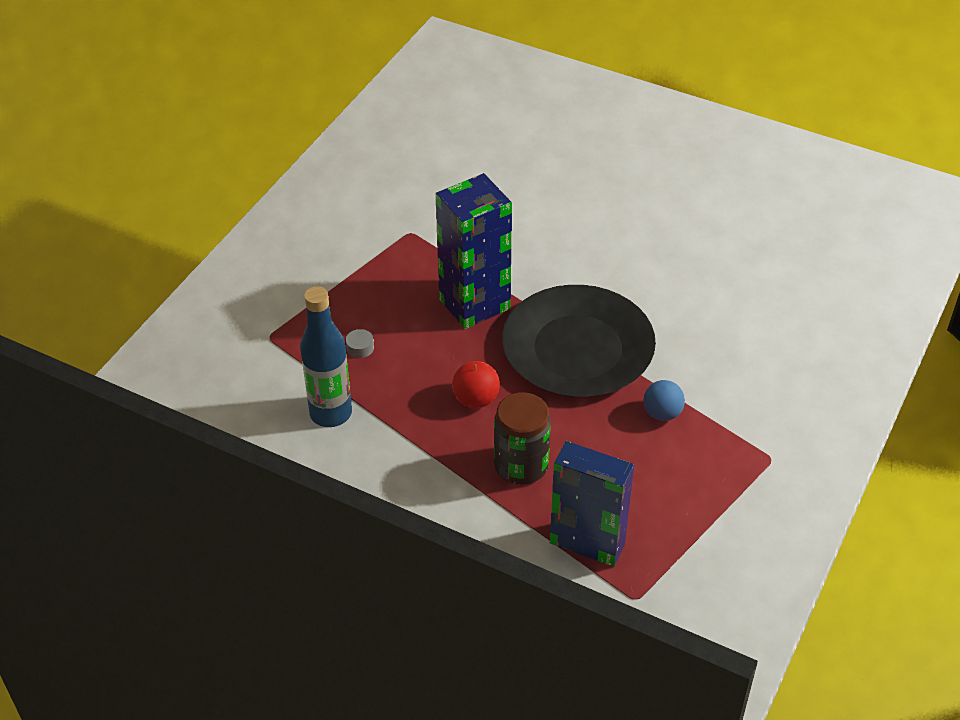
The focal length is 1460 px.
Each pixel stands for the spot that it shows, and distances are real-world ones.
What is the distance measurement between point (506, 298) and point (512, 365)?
129 mm

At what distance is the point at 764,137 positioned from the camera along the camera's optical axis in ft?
8.043

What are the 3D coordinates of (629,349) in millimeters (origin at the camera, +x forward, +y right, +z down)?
(2114, 216, -15)

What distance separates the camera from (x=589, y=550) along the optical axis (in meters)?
1.868

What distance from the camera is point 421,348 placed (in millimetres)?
2129

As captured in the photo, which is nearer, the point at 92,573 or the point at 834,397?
the point at 92,573

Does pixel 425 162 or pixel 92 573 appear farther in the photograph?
pixel 425 162

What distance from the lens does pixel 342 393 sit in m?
1.994

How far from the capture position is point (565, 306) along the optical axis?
217.2cm

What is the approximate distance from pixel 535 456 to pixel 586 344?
0.271 m

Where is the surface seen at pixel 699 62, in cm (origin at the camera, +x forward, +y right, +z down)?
(381.7, 57.2, -77.6)

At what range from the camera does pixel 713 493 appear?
1.949 metres

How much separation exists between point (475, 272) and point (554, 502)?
407mm

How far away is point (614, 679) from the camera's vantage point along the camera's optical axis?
1319 millimetres

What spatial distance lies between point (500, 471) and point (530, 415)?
105 millimetres

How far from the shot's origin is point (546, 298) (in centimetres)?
217.3

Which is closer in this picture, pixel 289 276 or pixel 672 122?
pixel 289 276

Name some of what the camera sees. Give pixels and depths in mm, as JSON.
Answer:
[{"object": "plate", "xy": [578, 340], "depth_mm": 2132}, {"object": "box", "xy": [474, 250], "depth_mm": 2048}]
